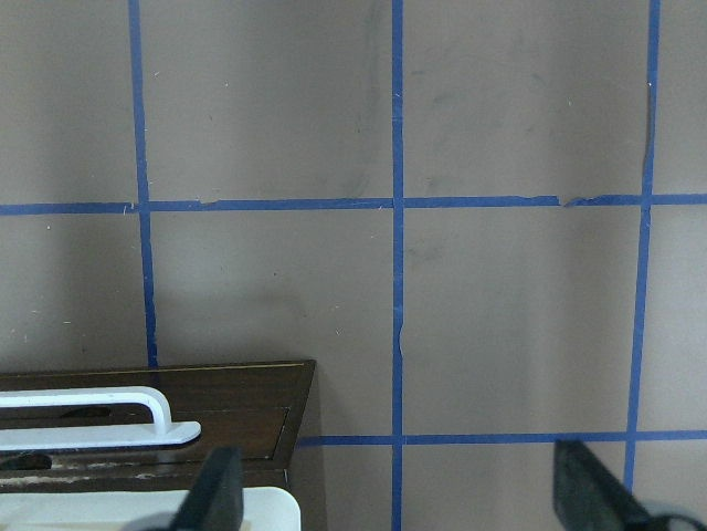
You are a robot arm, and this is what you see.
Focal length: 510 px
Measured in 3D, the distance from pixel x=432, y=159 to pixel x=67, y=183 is 0.348 m.
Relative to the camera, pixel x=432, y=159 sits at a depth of 0.485 m.
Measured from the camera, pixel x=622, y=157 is 0.484 m away.
